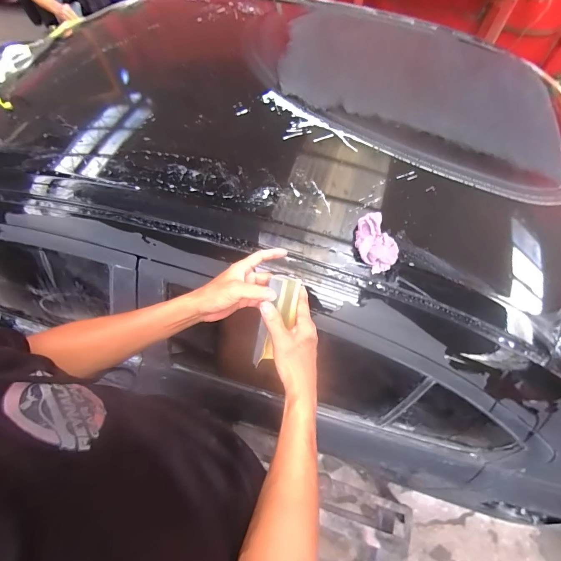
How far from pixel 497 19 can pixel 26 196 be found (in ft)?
8.56

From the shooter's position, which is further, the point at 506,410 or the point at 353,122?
the point at 353,122

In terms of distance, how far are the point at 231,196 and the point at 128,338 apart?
0.39 metres

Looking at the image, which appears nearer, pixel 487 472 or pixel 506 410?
pixel 506 410

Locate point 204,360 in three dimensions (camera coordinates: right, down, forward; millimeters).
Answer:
(-283, 297, 1176)

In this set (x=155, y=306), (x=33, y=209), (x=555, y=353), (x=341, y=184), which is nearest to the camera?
(x=155, y=306)

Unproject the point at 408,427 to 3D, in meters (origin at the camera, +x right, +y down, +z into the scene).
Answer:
(0.341, 0.389, 0.843)

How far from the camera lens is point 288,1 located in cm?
110.0

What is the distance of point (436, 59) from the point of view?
1.06 meters

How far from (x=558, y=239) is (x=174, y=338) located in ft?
6.49

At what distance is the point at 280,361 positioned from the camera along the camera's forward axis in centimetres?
43.5

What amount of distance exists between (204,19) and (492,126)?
1016mm

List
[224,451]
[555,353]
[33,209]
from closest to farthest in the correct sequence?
1. [224,451]
2. [555,353]
3. [33,209]

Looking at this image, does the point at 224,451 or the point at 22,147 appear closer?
the point at 224,451

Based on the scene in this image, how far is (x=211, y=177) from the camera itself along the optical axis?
0.73 m

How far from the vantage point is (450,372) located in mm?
651

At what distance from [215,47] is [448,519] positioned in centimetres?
228.9

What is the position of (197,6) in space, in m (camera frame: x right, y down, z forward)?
(-0.287, -0.951, 1.103)

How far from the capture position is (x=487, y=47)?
105.1cm

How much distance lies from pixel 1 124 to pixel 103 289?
0.56m

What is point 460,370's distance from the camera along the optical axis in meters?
0.64

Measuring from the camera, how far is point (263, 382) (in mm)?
1133

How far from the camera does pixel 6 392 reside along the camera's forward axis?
0.24 metres
